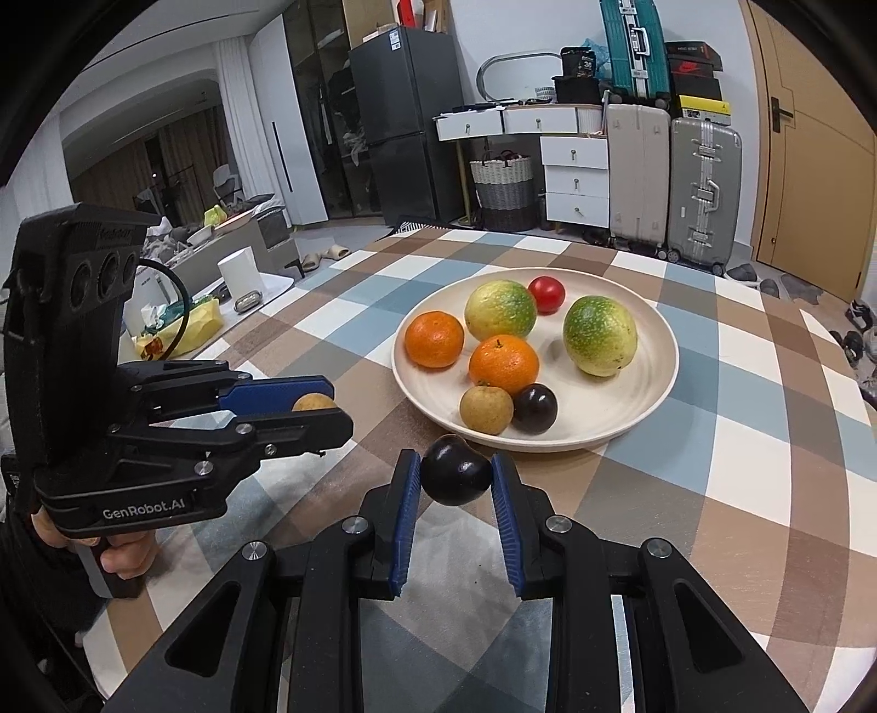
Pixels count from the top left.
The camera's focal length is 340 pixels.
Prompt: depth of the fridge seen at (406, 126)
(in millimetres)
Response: Depth: 1680 mm.

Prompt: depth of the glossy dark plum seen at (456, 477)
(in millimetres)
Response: Depth: 116 mm.

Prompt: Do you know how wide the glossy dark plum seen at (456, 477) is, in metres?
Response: About 0.026 m across.

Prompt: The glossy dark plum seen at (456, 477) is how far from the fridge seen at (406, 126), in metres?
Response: Somewhere around 2.283 m.

